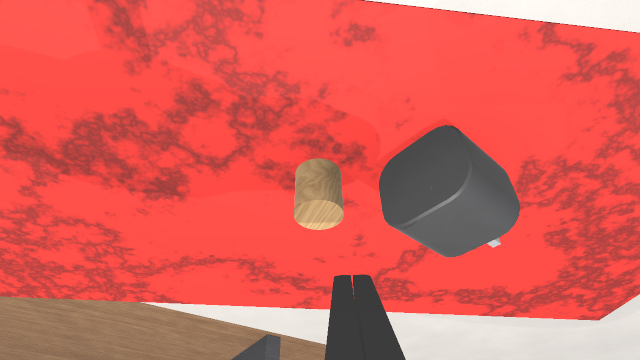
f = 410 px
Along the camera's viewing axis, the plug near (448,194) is fifteen centimetres out.
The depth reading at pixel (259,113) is seventeen centimetres.
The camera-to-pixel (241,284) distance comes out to twenty-eight centimetres.
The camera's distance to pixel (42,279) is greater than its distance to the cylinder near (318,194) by ten centimetres.
